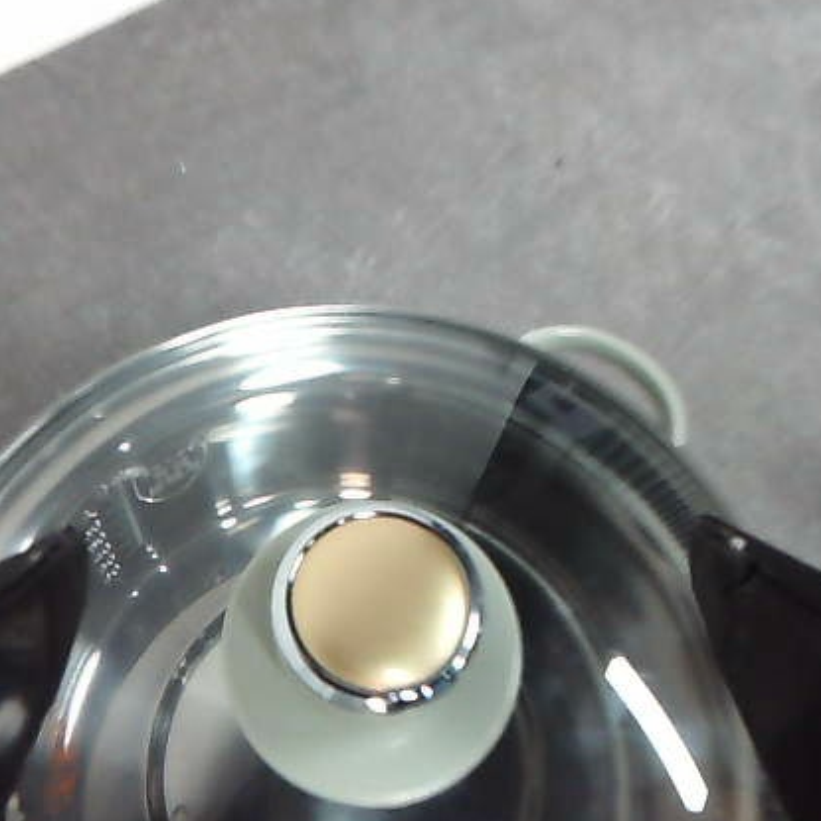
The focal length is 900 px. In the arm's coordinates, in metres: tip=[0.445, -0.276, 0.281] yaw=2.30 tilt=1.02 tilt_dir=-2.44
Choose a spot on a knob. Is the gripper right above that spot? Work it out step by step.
Knob: at (376, 653)
Where the gripper would land: (376, 700)
Gap right in the picture ≈ 0.000 m
Gap up in the picture ≈ 0.009 m
Picture right, in the arm's axes = (cos(yaw), sin(yaw)) = (cos(2.30), sin(2.30)) = (-0.666, 0.746)
Picture up, in the arm's axes = (-sin(yaw), cos(yaw)) = (-0.746, -0.666)
Move = gap right · picture right + gap up · picture up = 0.000 · (-0.666, 0.746) + 0.009 · (-0.746, -0.666) = (-0.007, -0.006) m
Target = tip + move = (0.445, -0.276) + (-0.007, -0.006) = (0.438, -0.282) m
Length of the move = √((-0.007)² + (-0.006)²) = 0.009 m
Lined up (within 0.02 m)? 0.009 < 0.02, so yes
